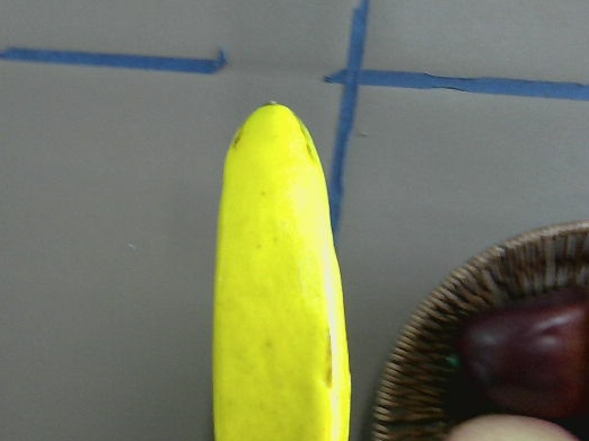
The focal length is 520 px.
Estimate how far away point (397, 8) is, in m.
0.340
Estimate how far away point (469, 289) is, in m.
0.293
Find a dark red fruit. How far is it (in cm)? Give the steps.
Location: (528, 349)
Opposite edges: (522, 300), (531, 415)
Size in the image = √((531 − 522)² + (415 − 300)²) = 115 px
Actual size ≈ 6.0 cm
Distance = focal length × actual size ÷ size in the image = 520 × 6.0 ÷ 115 = 27.1 cm
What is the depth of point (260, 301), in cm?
12.9
